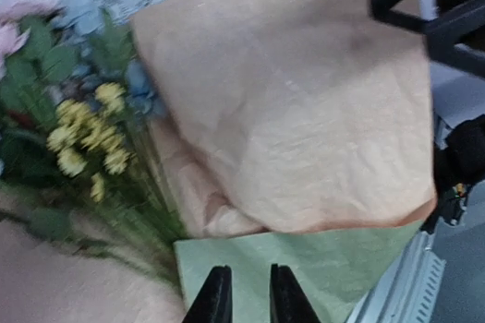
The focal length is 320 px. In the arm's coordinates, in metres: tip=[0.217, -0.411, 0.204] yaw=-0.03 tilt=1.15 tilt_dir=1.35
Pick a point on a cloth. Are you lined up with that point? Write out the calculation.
Cloth: pixel (297, 97)
Spot straight below the gripper: (163, 304)
Offset right in the picture ≈ 0.074 m
Offset up in the picture ≈ 0.163 m
Picture right, in the arm's axes = (cos(yaw), sin(yaw)) = (cos(-0.03), sin(-0.03)) = (1.000, -0.030)
Picture up, in the arm's axes = (-sin(yaw), cos(yaw)) = (0.030, 1.000)
Move = offset right × picture right + offset up × picture up = 0.074 × (1.000, -0.030) + 0.163 × (0.030, 1.000) = (0.079, 0.161) m
Target = tip + move = (0.217, -0.411) + (0.079, 0.161) = (0.296, -0.250) m
Distance to move = √(0.079² + 0.161²) = 0.179 m
Lined up (within 0.02 m)? 0.179 ≥ 0.02, so no
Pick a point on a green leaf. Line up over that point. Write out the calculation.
Green leaf: pixel (59, 62)
Spot straight below the gripper: (163, 304)
Offset right in the picture ≈ -0.138 m
Offset up in the picture ≈ 0.177 m
Picture right, in the arm's axes = (cos(yaw), sin(yaw)) = (cos(-0.03), sin(-0.03)) = (1.000, -0.030)
Picture up, in the arm's axes = (-sin(yaw), cos(yaw)) = (0.030, 1.000)
Move = offset right × picture right + offset up × picture up = -0.138 × (1.000, -0.030) + 0.177 × (0.030, 1.000) = (-0.133, 0.181) m
Target = tip + move = (0.217, -0.411) + (-0.133, 0.181) = (0.084, -0.230) m
Distance to move = √((-0.133)² + 0.181²) = 0.225 m
Lined up already (within 0.02 m)? 0.225 ≥ 0.02, so no
